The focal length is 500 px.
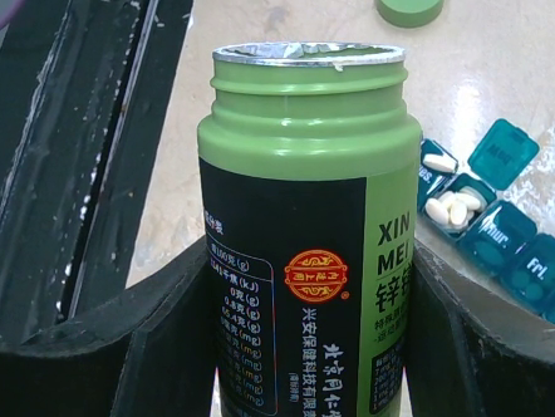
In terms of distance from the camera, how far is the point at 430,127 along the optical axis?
32.2 cm

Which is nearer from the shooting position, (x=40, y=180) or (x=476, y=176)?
(x=476, y=176)

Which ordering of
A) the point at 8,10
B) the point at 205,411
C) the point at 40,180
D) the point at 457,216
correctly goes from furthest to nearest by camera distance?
the point at 8,10 > the point at 40,180 > the point at 457,216 > the point at 205,411

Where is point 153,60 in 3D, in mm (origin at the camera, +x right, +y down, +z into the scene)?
(-95, -114, 384)

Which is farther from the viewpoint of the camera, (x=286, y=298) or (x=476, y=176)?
(x=476, y=176)

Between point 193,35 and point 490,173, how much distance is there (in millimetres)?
243

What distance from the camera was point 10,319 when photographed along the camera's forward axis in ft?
1.120

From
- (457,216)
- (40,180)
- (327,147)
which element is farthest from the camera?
(40,180)

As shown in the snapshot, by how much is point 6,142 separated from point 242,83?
1.142ft

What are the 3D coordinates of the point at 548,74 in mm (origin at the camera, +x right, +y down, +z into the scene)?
(183, -90, 315)

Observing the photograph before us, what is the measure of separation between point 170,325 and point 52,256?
0.291 meters

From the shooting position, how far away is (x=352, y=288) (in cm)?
9.9

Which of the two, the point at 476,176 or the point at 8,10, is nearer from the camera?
the point at 476,176

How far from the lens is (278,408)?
0.365 ft

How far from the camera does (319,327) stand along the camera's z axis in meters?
0.101

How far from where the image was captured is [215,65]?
9.6 cm

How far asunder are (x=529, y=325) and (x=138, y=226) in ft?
1.001

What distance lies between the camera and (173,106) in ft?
1.203

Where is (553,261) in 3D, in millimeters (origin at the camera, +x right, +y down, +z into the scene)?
(152, 30, 262)

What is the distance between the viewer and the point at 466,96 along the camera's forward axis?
0.323 m

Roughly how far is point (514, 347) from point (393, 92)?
1.97 inches

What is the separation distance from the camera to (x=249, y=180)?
93 millimetres

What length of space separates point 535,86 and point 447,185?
0.333ft
